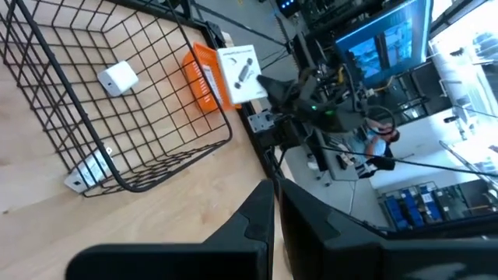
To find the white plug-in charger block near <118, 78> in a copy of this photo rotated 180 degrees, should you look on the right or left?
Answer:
right
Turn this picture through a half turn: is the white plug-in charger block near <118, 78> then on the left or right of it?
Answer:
right
